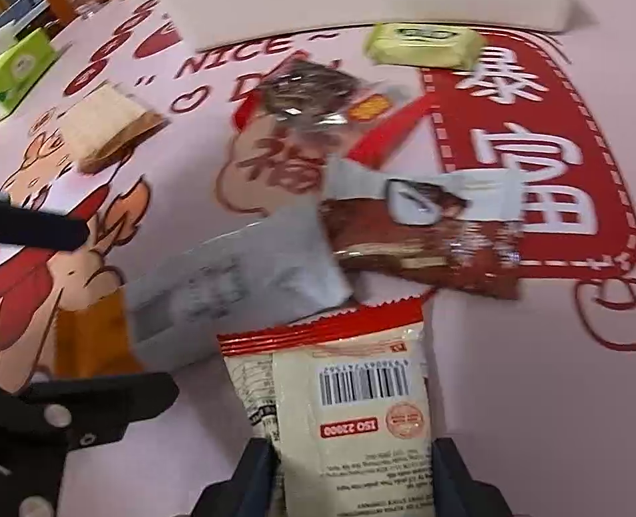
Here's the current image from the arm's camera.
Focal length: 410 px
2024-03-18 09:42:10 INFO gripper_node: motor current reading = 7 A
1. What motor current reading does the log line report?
7 A
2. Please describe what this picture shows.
Several small wrapped packets lie on a pink surface printed with cartoons and Chinese characters, with black gripper parts visible at the left and bottom edges.
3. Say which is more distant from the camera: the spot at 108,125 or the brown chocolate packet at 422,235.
The spot at 108,125
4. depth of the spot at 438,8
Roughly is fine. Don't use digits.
Twenty-four centimetres
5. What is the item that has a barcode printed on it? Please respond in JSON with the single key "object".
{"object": "cream-coloured packet"}
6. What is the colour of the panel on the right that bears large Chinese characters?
Red
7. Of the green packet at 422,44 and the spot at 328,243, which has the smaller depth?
The spot at 328,243
